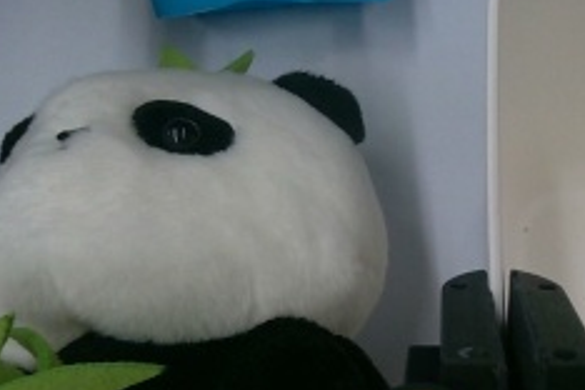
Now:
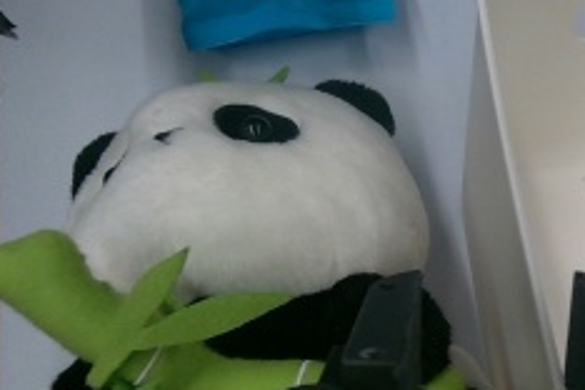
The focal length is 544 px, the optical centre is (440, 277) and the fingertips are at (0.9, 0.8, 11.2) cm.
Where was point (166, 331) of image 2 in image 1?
out of view
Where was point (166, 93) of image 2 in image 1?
[82, 81]
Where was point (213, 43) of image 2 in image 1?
[184, 12]
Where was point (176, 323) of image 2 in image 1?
out of view
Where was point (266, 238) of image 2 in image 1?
[167, 274]
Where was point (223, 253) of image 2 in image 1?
[113, 289]
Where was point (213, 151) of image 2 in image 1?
[115, 162]
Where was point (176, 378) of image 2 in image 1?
out of view
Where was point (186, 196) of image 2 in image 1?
[71, 218]
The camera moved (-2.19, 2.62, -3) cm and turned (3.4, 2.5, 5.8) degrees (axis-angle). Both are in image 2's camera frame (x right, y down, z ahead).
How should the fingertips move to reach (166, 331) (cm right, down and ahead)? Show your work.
Same point in image 1: out of view, so can't triangulate
Depth ≈ 12.6 cm
Right of the camera = (x − centre x) × depth ÷ focal length = (166 − 440) × 12.6 ÷ 544 = -6.3 cm
Down from the camera = (y − centre y) × depth ÷ focal length = (331 − 277) × 12.6 ÷ 544 = 1.3 cm
Offset = (right, down, depth) − fingertips = (-6.3, 1.3, 12.6) − (0.9, 0.8, 11.2) = (-7.2, 0.5, 1.4) cm
Is that point where the fingertips would close? no
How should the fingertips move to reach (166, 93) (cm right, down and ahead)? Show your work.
Same point in image 1: (82, 81)
Lens distortion: small
With the camera's turn undone = (82, 81) rotated by (-3.4, -2.5, -5.8) degrees = (37, 150)
Parallax in x = 37 − 166 = -129 px
Pixels from centre = 37 − 440 = -403 px
Depth = (focal length × move right − pixels from centre × move ahead) ÷ parallax = (544 × (-2.19) − (-403) × (-3)) ÷ (-129) = (-1191.36 − 1209) ÷ (-129) = -2400.36 ÷ (-129) = 18.6 cm
Right of the camera = (x − centre x) × depth ÷ focal length = (166 − 440) × 18.6 ÷ 544 = -9.4 cm
Down from the camera = (y − centre y) × depth ÷ focal length = (93 − 277) × 18.6 ÷ 544 = -6.3 cm
Offset = (right, down, depth) − fingertips = (-9.4, -6.3, 18.6) − (0.9, 0.8, 11.2) = (-10.3, -7.1, 7.4) cm
Is that point where the fingertips would close? no
